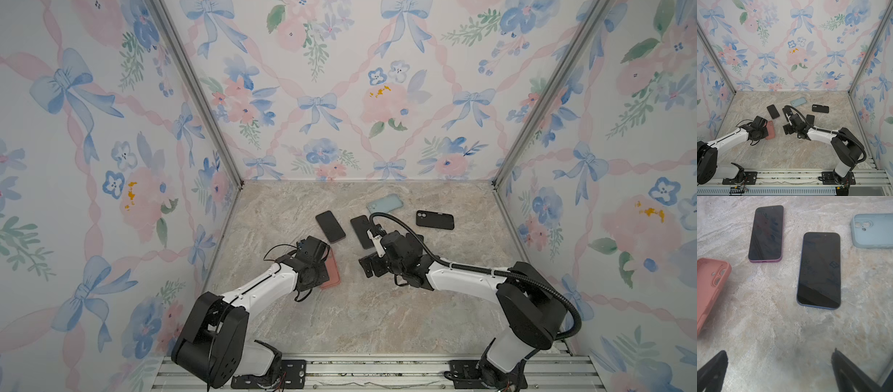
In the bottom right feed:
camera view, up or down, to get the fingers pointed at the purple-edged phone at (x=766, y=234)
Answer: up
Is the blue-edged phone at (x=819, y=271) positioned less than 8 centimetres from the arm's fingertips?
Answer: no
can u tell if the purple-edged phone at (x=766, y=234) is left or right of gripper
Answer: left
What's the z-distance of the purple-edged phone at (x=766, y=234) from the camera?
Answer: 24.3 centimetres
